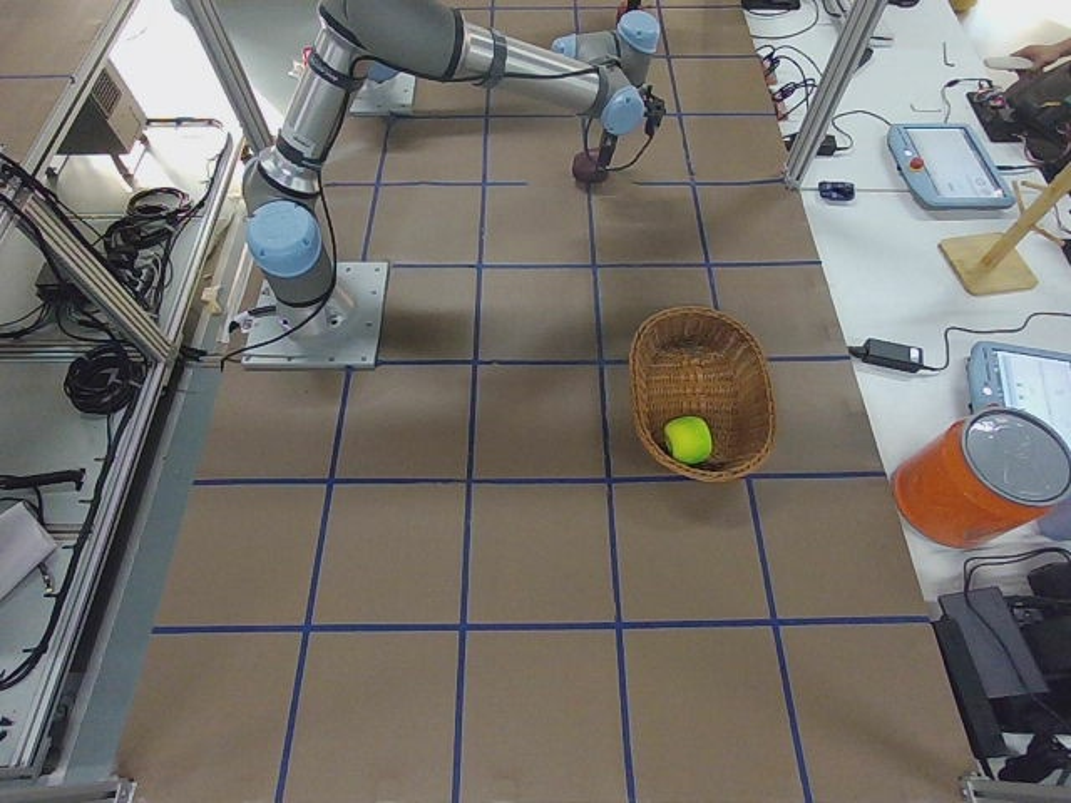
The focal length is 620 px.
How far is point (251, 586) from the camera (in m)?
0.977
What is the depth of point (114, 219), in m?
2.248
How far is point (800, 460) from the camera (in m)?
1.076
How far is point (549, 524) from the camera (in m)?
1.027
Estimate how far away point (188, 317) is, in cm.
210.9
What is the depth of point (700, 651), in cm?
92.8
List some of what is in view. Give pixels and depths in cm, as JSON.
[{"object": "green apple", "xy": [688, 439], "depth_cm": 99.8}, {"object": "wooden stand", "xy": [986, 265], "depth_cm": 136.9}, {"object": "small blue device", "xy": [827, 189], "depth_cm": 149.9}, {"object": "black power adapter", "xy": [902, 357], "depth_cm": 124.6}, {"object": "orange bucket", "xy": [989, 474], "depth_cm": 92.0}]
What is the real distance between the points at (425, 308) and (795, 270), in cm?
77.2
